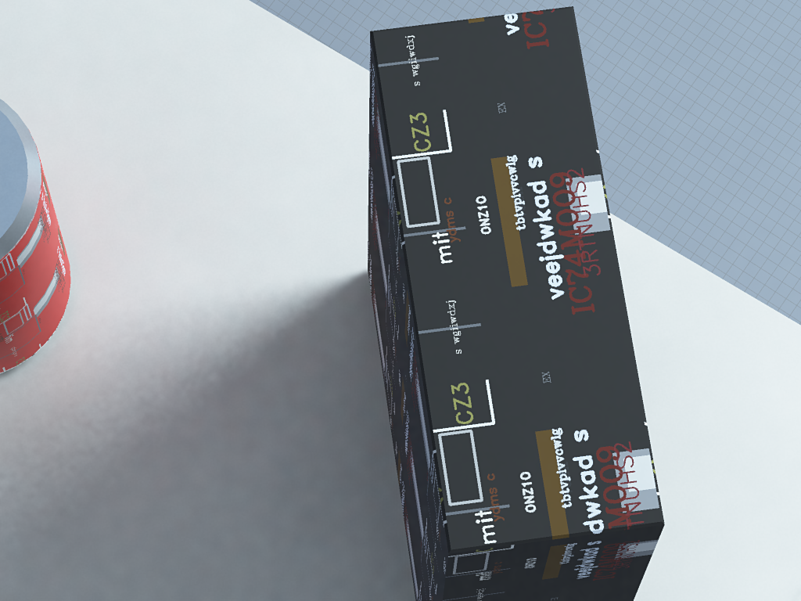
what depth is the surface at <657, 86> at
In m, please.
2.340

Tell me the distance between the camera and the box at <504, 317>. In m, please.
0.810

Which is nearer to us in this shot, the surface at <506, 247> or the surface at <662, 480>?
surface at <506, 247>

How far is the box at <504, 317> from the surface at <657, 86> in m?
1.552

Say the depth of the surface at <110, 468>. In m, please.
1.013

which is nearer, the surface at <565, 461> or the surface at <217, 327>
surface at <565, 461>

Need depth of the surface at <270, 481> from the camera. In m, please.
1.012

